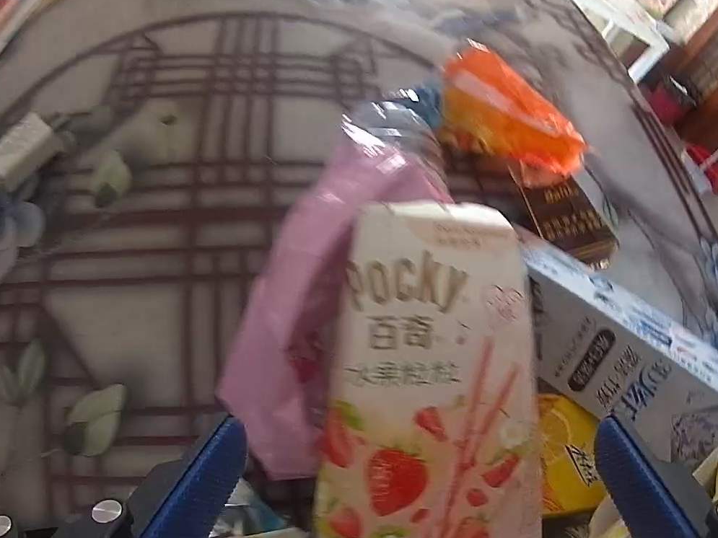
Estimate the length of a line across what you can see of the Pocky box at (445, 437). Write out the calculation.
Physical span ≈ 6.9 cm
Edge pixels: (323, 428), (539, 445)
Span in the image = √((539 - 323)² + (445 - 428)²) = 217 px
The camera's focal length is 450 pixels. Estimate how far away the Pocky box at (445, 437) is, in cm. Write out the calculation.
Depth = focal length · physical span / span in the image = 450 · 6.9 / 217 = 14.3 cm
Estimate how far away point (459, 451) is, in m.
0.131
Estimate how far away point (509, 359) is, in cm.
13.9
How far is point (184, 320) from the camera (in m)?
0.190
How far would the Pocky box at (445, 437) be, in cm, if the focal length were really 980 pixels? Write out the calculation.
Depth = focal length · physical span / span in the image = 980 · 6.9 / 217 = 31.2 cm
